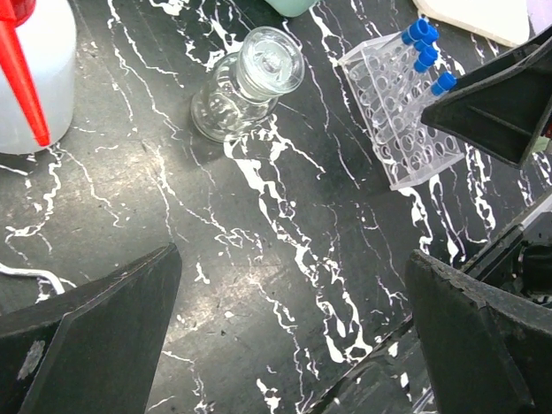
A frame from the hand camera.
Does the camera see the spot at pixel (x=34, y=208) from a shorter distance than the spot at pixel (x=395, y=164)? Reply YES or NO. YES
Using depth, how far is the spot at pixel (x=34, y=208) from the spot at pixel (x=384, y=131)? 28.3 centimetres
What's the depth of the spot at pixel (x=371, y=126) in this frame? 35.9 centimetres
In this image, is the spot at pixel (x=412, y=180) over 84 centimetres away from the camera? Reply YES or NO. NO
Estimate the distance from the camera to the spot at pixel (x=186, y=368). 25.2 centimetres
Compute the depth of the spot at pixel (x=7, y=15) in camera coordinates. 10.7 centimetres
